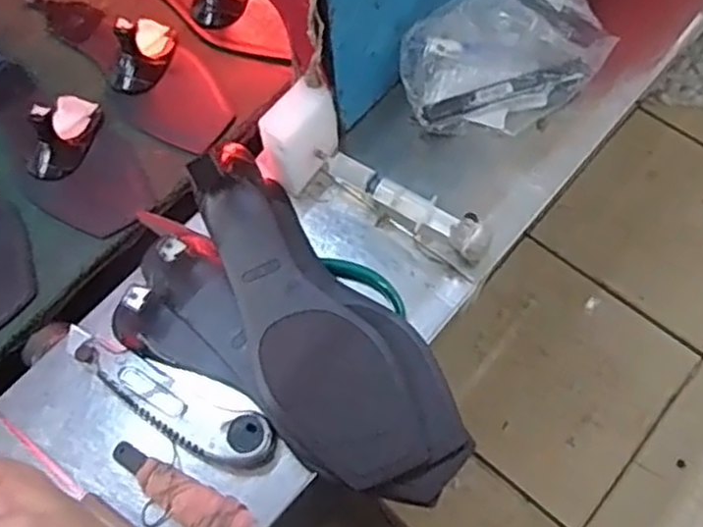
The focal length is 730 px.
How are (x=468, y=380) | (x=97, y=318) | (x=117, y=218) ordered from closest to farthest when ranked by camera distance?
1. (x=97, y=318)
2. (x=117, y=218)
3. (x=468, y=380)

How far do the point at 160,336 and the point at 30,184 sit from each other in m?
0.20

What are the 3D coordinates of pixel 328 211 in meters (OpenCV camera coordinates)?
(-0.018, -0.040, 0.563)

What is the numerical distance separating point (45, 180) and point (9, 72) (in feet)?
0.39

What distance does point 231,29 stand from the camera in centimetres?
65.7

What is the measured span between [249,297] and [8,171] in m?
0.26

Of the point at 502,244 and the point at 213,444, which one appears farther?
the point at 502,244

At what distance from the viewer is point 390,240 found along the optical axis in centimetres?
54.3

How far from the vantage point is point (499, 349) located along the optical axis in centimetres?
136.9

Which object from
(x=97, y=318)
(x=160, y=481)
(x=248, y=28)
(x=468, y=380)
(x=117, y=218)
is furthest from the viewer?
(x=468, y=380)

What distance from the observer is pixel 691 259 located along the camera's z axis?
1440 millimetres

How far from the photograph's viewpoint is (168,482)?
0.46m

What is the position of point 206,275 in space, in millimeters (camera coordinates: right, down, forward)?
(-102, 8, 511)

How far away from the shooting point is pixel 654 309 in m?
1.41

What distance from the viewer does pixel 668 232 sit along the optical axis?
146.2 centimetres

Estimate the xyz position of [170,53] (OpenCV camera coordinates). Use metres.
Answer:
(-0.160, -0.186, 0.637)

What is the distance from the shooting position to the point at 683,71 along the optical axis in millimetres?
1510

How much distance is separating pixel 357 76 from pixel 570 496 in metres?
0.97

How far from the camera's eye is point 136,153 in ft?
1.99

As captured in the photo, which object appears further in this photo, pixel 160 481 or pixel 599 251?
pixel 599 251

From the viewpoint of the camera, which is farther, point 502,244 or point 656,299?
point 656,299

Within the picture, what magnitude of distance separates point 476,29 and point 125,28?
0.947 ft

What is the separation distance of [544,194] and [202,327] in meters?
0.27
